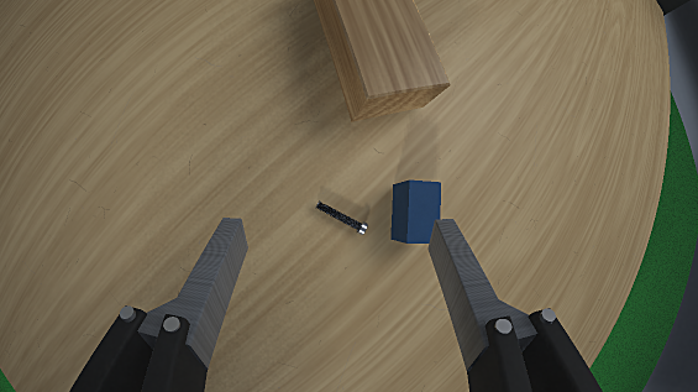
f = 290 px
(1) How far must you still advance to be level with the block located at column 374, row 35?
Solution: about 7.5 centimetres
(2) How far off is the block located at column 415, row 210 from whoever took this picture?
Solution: about 14.4 centimetres
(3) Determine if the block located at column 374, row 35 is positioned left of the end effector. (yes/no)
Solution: no
